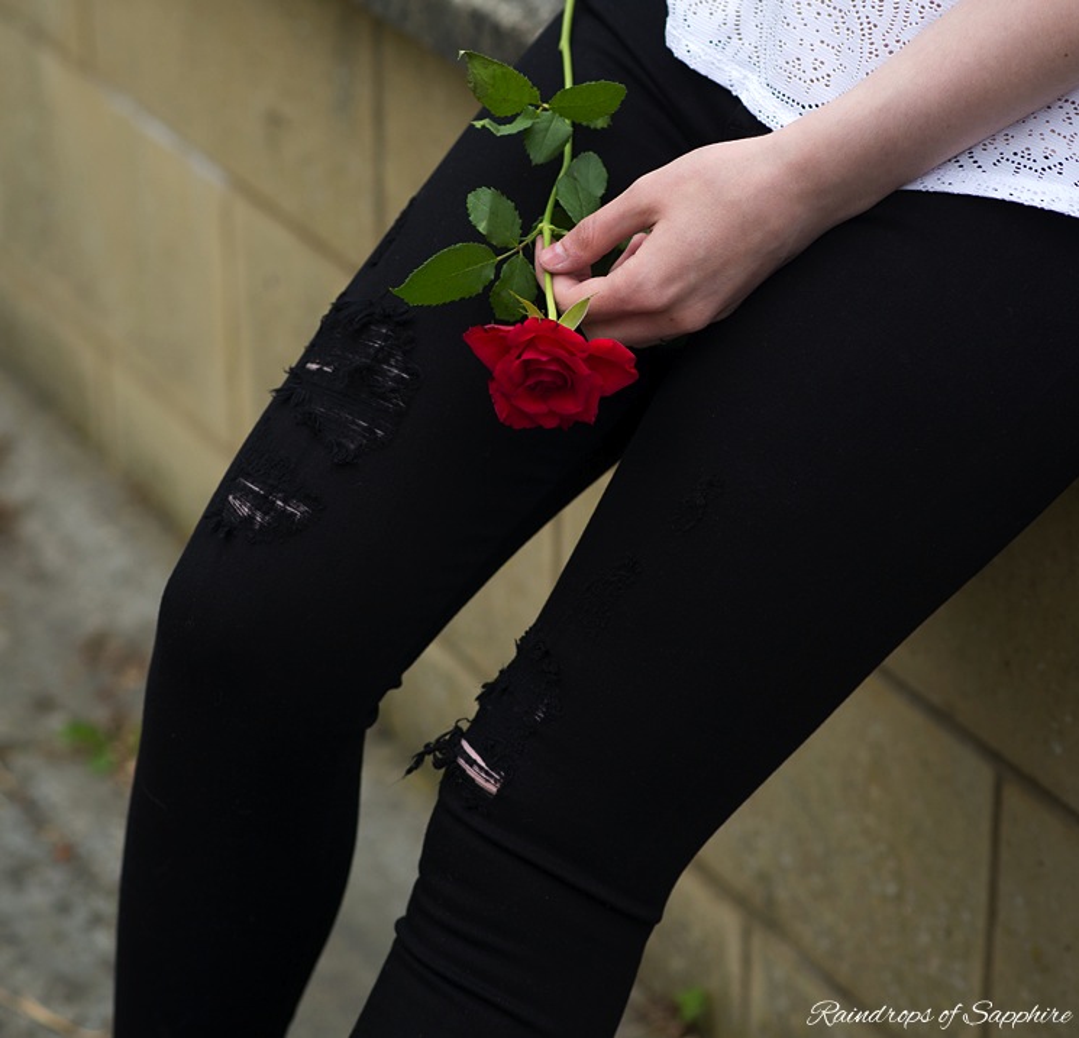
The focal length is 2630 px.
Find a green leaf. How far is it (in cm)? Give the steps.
Location: (449, 275)
Edges: (400, 297), (494, 255)
Size in the image = sqrt((494 - 400)^2 + (297 - 255)^2) = 103 px
Actual size: about 5.3 cm
Distance from the camera = focal length * actual size / size in the image = 2630 * 5.3 / 103 = 135.3 cm
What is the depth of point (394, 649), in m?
1.397
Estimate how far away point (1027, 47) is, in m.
1.253
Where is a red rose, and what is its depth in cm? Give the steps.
Location: (549, 371)
Edges: (472, 351), (635, 381)
Size in the image = sqrt((635 - 472)^2 + (381 - 351)^2) = 166 px
Actual size: about 7.8 cm
Distance from the camera = focal length * actual size / size in the image = 2630 * 7.8 / 166 = 123.6 cm
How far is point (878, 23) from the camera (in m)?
1.334
